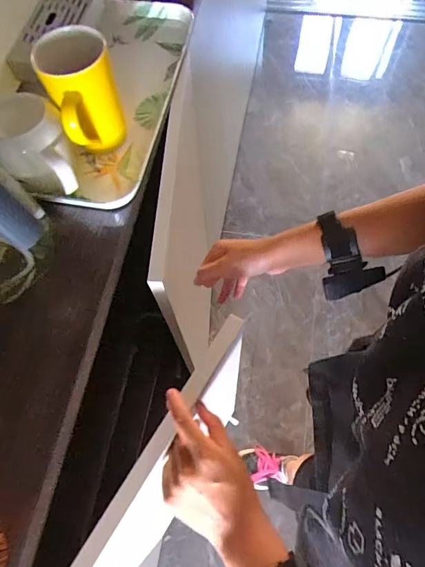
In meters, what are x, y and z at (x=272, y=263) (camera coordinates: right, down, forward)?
(0.072, -0.024, 0.464)

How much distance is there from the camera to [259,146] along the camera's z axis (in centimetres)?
171.0

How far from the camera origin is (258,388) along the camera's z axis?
4.435 ft

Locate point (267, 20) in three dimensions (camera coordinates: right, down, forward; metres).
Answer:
(0.274, -1.317, 1.933)

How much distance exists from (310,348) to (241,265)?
102.4cm

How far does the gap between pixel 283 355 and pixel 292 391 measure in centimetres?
12.7

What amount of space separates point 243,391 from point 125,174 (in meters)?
1.02

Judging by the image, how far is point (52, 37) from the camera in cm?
42.6

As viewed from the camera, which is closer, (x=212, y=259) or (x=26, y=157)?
(x=26, y=157)

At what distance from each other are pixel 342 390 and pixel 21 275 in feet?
1.30

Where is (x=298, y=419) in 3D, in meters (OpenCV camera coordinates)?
(0.295, 0.465, 1.325)

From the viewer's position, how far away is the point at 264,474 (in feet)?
3.84

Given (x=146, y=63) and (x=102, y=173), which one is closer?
(x=102, y=173)

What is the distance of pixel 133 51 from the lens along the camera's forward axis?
598 millimetres

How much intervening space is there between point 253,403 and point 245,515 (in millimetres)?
1002

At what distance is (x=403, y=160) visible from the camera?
5.351 feet

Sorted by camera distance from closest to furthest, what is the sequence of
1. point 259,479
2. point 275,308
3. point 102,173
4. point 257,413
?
point 102,173, point 259,479, point 257,413, point 275,308

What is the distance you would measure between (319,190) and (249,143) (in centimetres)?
38.8

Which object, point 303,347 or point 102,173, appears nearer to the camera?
point 102,173

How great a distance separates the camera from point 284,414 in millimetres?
1326

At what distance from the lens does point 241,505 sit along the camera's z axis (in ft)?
1.17

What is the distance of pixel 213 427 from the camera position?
404mm

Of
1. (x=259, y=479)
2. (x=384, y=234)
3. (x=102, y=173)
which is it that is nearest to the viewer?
(x=384, y=234)
